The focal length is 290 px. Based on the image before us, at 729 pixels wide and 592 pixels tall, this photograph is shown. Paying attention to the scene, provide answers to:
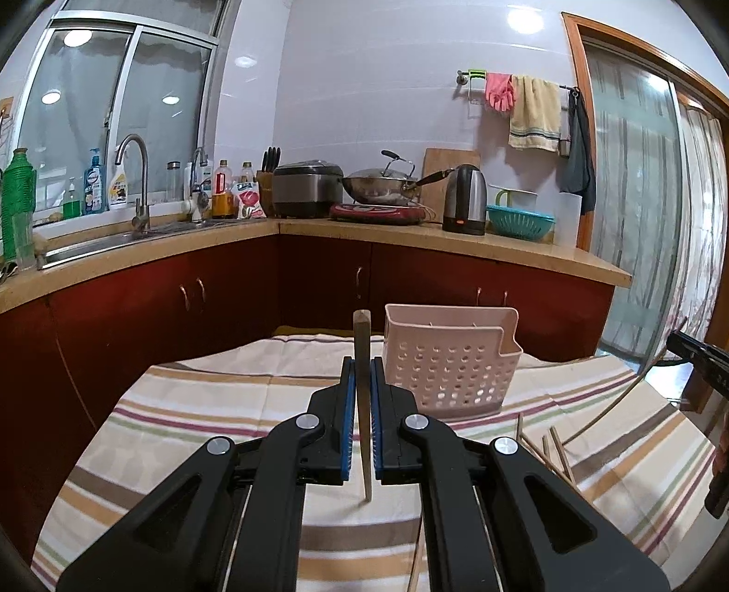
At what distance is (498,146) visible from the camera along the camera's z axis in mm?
1065

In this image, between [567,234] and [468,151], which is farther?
[468,151]

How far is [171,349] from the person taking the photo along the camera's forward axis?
0.624 m

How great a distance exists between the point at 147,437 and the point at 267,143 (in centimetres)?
171.1

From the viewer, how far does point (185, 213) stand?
1.057 meters

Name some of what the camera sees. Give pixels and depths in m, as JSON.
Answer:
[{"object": "striped tablecloth", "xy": [201, 405], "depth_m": 0.345}, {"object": "pink basket", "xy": [449, 368], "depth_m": 0.329}]

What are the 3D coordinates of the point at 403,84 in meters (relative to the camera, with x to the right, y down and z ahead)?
(0.198, -1.068, 1.145)

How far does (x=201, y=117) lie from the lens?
1.140 m

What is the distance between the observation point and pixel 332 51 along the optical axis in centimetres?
121.3

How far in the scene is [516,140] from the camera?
0.972 metres

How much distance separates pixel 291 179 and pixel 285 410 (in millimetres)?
925

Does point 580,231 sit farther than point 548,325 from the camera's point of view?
Yes

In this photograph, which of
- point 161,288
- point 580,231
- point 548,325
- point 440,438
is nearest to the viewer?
point 440,438

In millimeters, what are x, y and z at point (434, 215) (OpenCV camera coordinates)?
(308, -358, 1207)

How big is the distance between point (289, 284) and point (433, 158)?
858 mm

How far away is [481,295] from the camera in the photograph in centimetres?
74.2

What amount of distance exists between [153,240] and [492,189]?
3.762ft

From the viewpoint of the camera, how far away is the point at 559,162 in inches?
37.69
